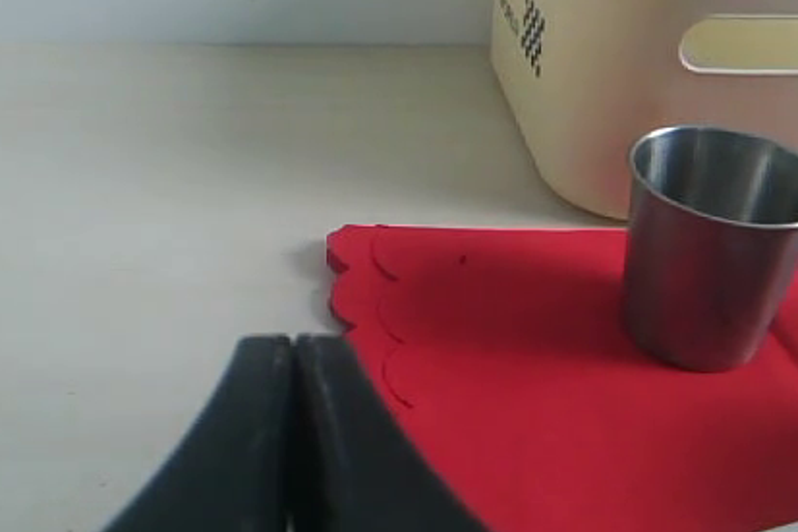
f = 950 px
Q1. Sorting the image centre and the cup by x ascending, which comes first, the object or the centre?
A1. the centre

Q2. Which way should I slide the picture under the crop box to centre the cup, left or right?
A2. left

